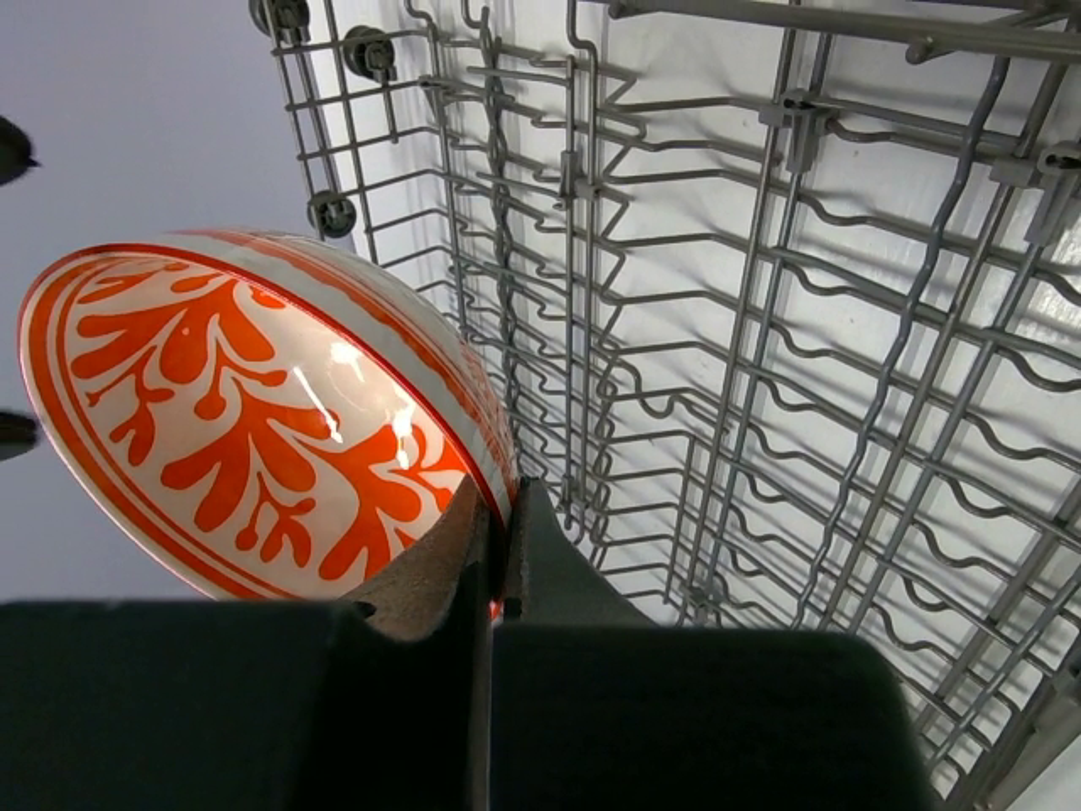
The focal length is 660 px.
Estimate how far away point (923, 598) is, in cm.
29.1
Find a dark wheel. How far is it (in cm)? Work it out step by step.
Pixel: (369, 58)
Edge pixels: (343, 54), (394, 54)
Size in pixels = 394 - 343 = 51 px
Real size ≈ 3.1 cm
Distance = focal length × real size / size in pixels = 660 × 3.1 / 51 = 40.1 cm
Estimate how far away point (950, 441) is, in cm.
25.1
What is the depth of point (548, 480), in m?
0.53
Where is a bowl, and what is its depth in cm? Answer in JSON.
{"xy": [267, 409], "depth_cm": 18.0}
